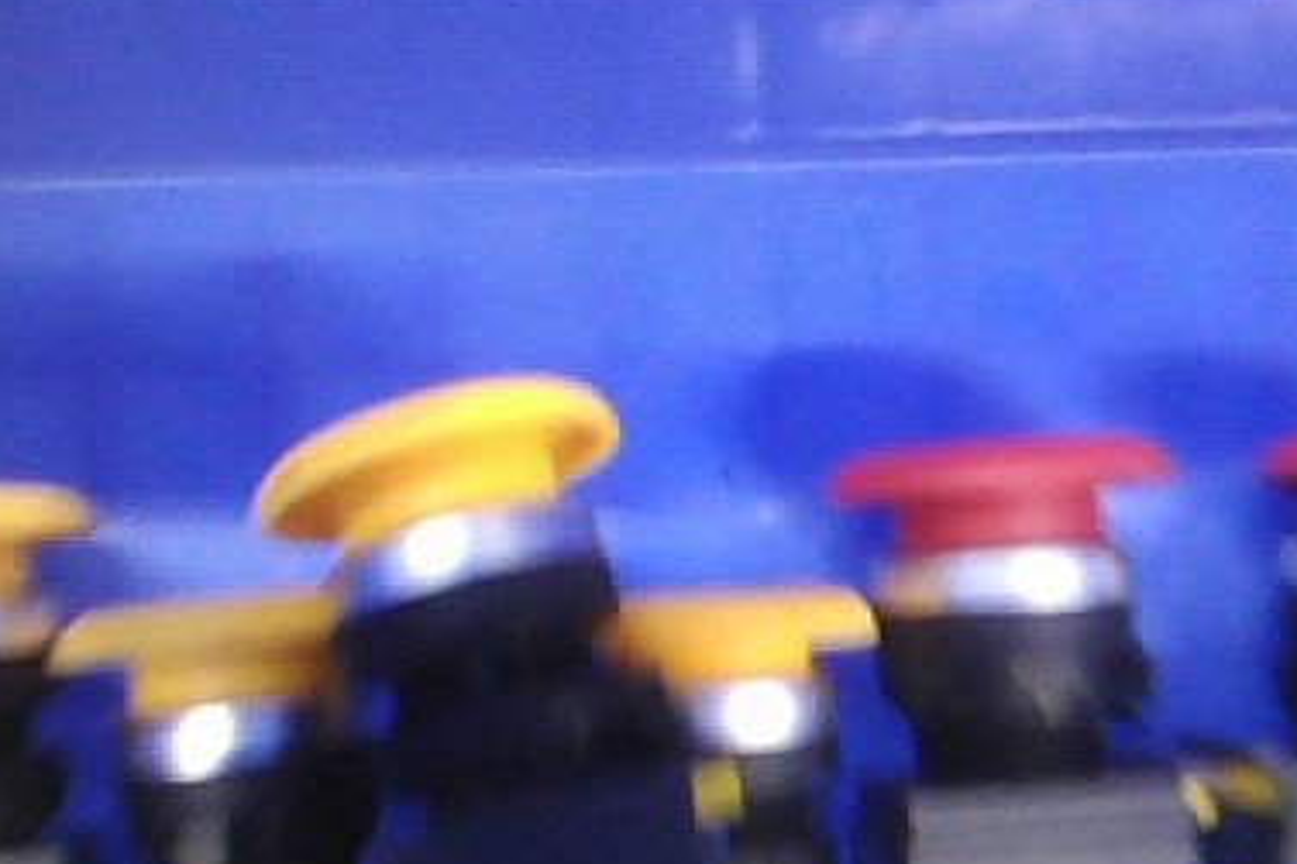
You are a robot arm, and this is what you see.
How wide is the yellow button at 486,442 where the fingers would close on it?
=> Looks like 1.2 centimetres.
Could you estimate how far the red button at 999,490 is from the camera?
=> That's 18.5 centimetres.
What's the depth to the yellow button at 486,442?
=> The camera is 16.4 centimetres from the yellow button at 486,442.
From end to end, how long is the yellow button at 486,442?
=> Roughly 3.7 centimetres.
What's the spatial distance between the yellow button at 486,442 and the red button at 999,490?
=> roughly 5.9 centimetres
